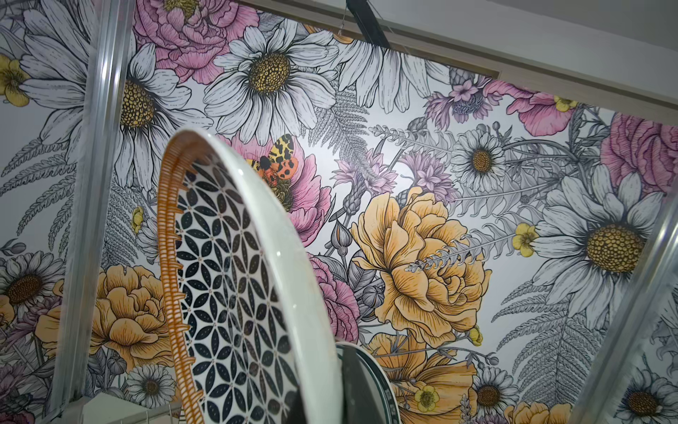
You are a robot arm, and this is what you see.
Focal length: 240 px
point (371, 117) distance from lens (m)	0.519
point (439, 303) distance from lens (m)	0.551
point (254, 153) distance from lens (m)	0.537
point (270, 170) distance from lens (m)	0.540
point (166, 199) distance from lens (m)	0.169
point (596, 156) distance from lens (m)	0.496
